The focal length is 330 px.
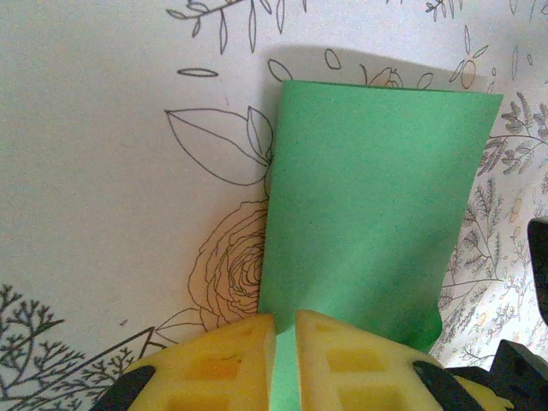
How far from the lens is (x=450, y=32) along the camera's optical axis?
0.339 feet

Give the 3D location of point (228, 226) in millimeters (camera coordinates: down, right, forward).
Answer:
(5, -11, 76)

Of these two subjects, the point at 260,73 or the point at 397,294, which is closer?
the point at 260,73

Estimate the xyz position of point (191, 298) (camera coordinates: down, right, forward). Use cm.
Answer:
(2.1, -2.0, 7.6)

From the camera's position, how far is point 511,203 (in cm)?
17.2

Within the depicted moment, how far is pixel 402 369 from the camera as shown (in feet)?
0.200

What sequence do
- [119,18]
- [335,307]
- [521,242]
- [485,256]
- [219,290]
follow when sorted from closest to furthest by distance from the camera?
[119,18], [219,290], [335,307], [485,256], [521,242]

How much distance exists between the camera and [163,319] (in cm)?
7.3

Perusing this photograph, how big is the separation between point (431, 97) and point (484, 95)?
0.034 m

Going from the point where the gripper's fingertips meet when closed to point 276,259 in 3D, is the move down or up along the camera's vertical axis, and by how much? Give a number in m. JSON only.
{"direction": "up", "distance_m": 0.021}

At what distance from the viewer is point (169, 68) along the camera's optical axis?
6.0 centimetres

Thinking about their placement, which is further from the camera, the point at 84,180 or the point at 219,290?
the point at 219,290

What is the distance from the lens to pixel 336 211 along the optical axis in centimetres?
8.9

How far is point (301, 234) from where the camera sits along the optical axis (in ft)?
0.279

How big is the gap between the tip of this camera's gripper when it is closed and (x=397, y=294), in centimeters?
5.1

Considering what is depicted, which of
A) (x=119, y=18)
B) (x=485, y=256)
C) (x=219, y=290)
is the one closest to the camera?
(x=119, y=18)

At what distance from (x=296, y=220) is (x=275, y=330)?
0.031 metres

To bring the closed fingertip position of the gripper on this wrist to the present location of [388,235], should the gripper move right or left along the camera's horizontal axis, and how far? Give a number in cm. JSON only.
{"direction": "right", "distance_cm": 3.3}

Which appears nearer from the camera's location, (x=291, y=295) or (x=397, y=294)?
(x=291, y=295)

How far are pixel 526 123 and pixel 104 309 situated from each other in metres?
0.185

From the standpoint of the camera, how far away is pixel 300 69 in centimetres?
7.6

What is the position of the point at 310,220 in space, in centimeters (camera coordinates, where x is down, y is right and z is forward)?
(0.4, 0.8, 8.5)

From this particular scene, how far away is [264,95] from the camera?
7.2cm

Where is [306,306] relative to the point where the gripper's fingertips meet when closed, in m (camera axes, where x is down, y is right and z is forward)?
(-0.006, 0.006, 0.001)

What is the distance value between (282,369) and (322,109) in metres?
0.072

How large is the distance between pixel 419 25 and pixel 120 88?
0.083 m

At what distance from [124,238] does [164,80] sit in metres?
0.030
